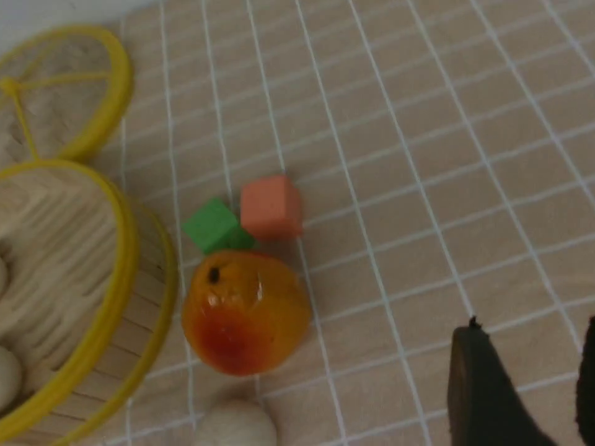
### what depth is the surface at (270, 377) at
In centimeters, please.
roughly 36.5 centimeters

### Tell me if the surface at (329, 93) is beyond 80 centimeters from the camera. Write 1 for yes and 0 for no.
0

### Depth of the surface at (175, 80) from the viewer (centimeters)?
roughly 54.8 centimeters

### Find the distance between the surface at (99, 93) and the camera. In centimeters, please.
roughly 53.9 centimeters

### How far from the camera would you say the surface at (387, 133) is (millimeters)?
roughly 428 millimeters

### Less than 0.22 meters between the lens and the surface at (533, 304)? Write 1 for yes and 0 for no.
0

